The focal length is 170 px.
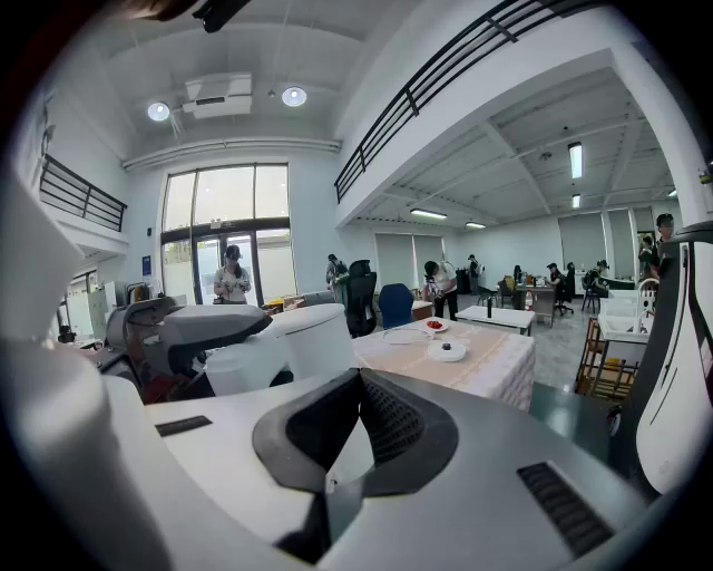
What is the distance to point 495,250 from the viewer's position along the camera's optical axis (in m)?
4.774

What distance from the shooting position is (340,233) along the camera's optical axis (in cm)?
448.8

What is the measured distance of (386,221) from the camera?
16.520 ft

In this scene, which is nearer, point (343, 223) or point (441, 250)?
point (343, 223)

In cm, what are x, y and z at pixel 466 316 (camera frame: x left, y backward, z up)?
(-110.0, -154.9, -31.7)

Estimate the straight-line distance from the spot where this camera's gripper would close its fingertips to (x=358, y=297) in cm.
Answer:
176.1

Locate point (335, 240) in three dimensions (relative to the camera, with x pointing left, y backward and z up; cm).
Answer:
(63.1, -445.2, 122.0)

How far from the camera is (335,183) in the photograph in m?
4.211

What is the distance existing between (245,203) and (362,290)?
415.0cm

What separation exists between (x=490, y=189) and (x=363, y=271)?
3584 mm

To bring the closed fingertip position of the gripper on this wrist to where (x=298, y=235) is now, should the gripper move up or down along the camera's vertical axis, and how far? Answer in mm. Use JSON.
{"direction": "up", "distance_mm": 1317}

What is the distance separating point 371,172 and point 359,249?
7.754 feet

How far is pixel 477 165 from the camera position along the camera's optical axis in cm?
208.6

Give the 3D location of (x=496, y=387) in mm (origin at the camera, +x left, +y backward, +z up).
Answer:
(-374, -341, -279)

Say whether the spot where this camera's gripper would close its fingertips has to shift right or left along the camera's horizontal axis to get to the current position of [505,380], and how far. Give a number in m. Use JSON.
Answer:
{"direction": "right", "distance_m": 0.427}

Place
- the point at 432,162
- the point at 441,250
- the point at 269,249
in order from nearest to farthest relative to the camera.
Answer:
1. the point at 432,162
2. the point at 269,249
3. the point at 441,250

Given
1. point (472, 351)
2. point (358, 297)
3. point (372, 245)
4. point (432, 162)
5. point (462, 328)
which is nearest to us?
point (472, 351)

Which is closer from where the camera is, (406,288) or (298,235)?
(406,288)

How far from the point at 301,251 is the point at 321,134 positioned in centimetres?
342.1

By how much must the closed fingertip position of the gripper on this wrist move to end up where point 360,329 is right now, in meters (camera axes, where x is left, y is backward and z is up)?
(-0.021, -1.796, -0.457)

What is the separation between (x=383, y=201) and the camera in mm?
3586

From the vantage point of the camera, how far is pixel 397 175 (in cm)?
216.3

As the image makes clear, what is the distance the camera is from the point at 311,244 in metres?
4.207

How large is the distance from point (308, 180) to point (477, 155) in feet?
13.044

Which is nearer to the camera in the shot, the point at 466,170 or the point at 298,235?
the point at 466,170

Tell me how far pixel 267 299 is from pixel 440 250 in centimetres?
604.5

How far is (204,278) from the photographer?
342.4cm
